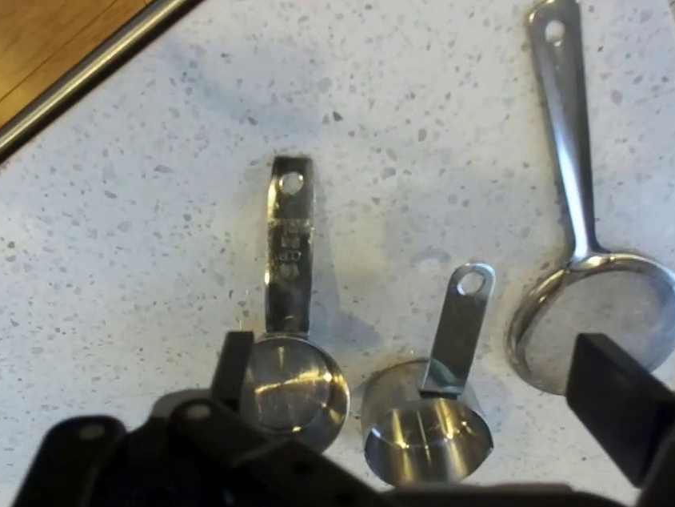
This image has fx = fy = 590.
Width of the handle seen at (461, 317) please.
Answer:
1.8 cm
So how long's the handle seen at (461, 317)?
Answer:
6.3 cm
